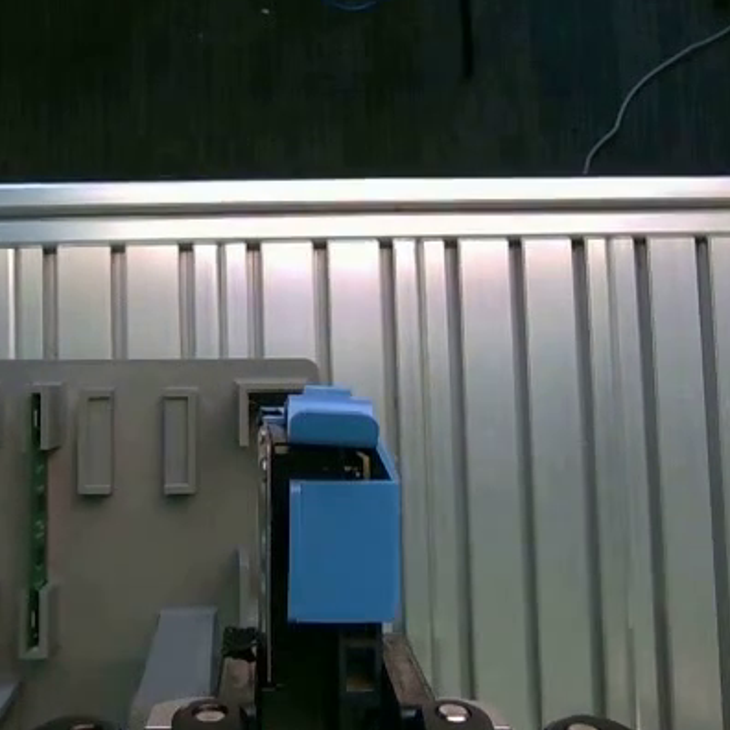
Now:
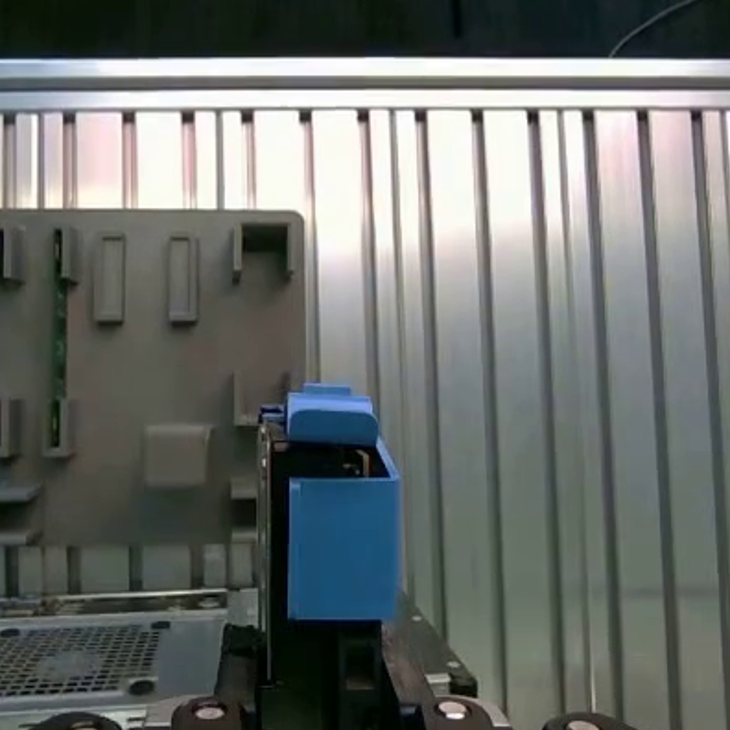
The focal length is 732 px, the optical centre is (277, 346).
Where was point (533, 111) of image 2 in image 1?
[578, 238]
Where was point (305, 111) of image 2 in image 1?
[319, 241]
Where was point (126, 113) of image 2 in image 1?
[115, 246]
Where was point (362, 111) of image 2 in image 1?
[384, 241]
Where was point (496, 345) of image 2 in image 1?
[537, 508]
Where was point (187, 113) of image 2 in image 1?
[184, 245]
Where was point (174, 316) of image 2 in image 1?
[169, 488]
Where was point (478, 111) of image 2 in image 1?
[516, 239]
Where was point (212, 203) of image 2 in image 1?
[214, 351]
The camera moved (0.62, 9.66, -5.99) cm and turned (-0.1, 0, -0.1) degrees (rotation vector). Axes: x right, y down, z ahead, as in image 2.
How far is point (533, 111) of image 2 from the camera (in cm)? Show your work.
Same point in image 1: (578, 238)
Lens distortion: small
Corrected for the turn = (578, 238) rotated by (0.1, 0, 0.1) degrees = (578, 237)
Parallax in y = 237 − 111 = 126 px
Pixels from centre = 237 − 346 = -109 px
Depth = (focal length × move down − pixels from centre × move ahead) / parallax = (732 × 9.66 − (-109) × (-5.99)) / 126 = (7071.12 − 652.91) / 126 = 6418.21 / 126 = 50.9 cm
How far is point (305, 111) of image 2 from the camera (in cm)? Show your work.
Same point in image 1: (319, 241)
Lens distortion: small
Corrected for the turn = (319, 241) rotated by (0.1, 0, 0.1) degrees = (319, 240)
Parallax in y = 240 − 111 = 129 px
Pixels from centre = 240 − 346 = -106 px
Depth = (focal length × move down − pixels from centre × move ahead) / parallax = (732 × 9.66 − (-106) × (-5.99)) / 129 = (7071.12 − 634.94) / 129 = 6436.18 / 129 = 49.9 cm
